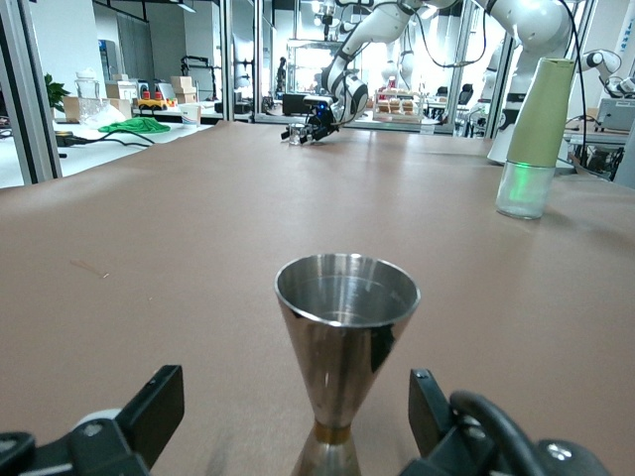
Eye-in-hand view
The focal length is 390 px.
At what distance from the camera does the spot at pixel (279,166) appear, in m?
0.884 m

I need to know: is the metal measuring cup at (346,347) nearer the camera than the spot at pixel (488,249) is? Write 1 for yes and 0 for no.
1

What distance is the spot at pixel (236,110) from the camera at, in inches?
92.8 in

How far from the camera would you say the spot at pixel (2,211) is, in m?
0.491 m

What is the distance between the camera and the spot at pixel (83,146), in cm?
104.9 cm

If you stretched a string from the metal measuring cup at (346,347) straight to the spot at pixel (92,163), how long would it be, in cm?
93.6 cm

